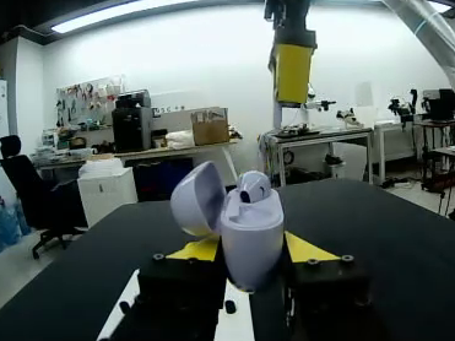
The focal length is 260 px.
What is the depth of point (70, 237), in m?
1.955
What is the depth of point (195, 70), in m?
3.036
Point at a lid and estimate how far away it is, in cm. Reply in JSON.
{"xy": [193, 199], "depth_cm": 9.5}
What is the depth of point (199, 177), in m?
0.103
